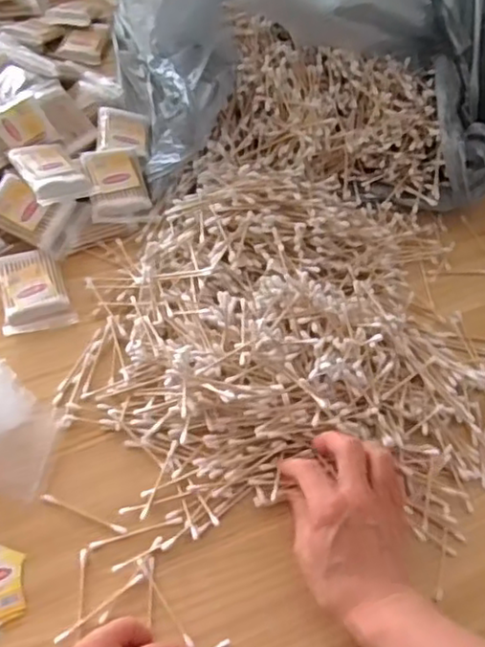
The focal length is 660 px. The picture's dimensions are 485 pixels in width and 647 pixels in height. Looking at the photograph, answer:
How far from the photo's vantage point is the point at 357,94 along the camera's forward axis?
0.678 meters

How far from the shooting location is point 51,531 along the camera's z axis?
48.7cm

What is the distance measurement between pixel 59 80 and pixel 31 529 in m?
0.458

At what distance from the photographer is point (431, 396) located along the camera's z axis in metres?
0.541

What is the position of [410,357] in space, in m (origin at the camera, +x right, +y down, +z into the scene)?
(0.141, 0.028, 0.547)

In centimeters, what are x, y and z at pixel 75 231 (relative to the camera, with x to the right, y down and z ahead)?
(-15.8, -8.8, 61.9)

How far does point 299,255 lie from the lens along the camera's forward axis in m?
0.600

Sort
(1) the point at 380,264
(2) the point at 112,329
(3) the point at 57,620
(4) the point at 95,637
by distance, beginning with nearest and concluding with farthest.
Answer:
(4) the point at 95,637 < (3) the point at 57,620 < (2) the point at 112,329 < (1) the point at 380,264

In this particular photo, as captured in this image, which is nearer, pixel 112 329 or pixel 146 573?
pixel 146 573

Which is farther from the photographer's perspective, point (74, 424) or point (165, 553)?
point (74, 424)

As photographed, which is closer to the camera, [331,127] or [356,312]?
[356,312]

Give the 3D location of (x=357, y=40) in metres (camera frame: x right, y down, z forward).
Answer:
(0.117, -0.288, 0.655)

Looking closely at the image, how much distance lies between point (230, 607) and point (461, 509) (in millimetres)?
189

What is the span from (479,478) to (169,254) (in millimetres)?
326

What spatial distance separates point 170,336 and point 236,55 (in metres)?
0.310

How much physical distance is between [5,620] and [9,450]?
0.119 meters

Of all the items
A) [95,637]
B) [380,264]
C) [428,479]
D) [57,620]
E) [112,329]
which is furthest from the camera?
[380,264]

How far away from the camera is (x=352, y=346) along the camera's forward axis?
53.1 cm

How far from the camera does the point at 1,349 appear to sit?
0.565 m

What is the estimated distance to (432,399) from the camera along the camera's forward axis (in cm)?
53.9

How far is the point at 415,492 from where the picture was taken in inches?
20.03

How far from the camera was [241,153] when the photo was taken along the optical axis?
675 millimetres

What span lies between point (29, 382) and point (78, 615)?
0.192m
